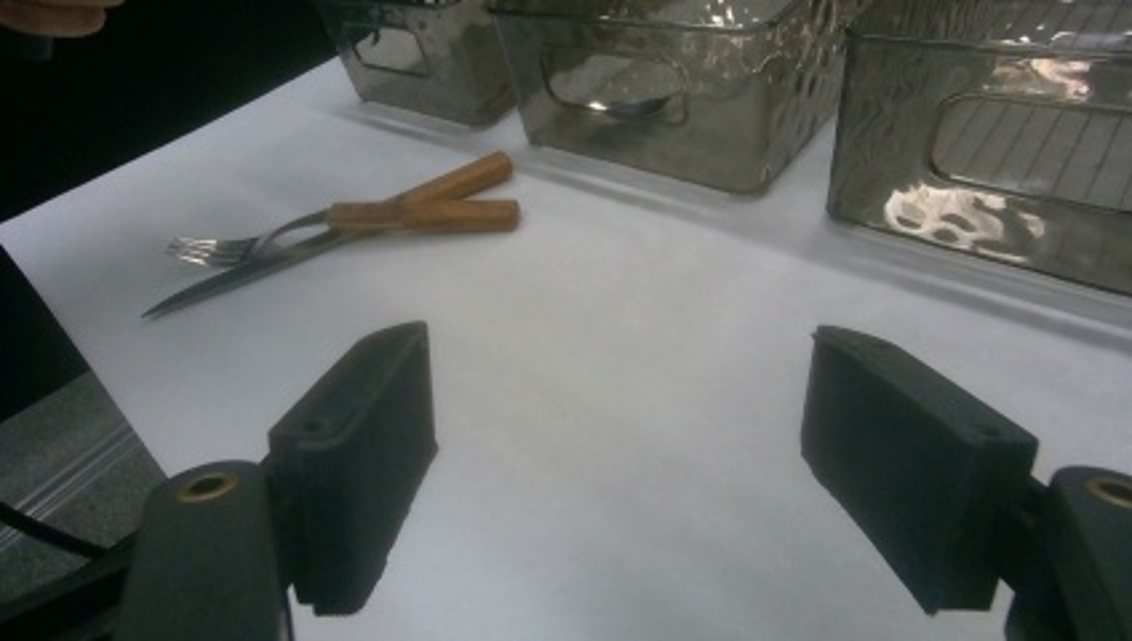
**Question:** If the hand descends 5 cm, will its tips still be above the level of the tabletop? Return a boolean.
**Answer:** True

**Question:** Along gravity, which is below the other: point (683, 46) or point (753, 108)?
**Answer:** Point (753, 108)

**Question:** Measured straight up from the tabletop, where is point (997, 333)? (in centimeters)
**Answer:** 0 cm

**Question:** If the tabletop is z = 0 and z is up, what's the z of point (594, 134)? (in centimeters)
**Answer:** 2 cm

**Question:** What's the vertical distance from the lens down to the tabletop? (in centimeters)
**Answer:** 16 cm

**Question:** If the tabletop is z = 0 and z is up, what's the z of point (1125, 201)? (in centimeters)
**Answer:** 4 cm

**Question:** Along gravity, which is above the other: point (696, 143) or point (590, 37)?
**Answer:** Point (590, 37)

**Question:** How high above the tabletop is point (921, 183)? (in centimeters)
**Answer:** 3 cm

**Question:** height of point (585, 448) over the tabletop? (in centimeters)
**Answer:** 0 cm

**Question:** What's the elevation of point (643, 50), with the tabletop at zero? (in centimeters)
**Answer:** 6 cm

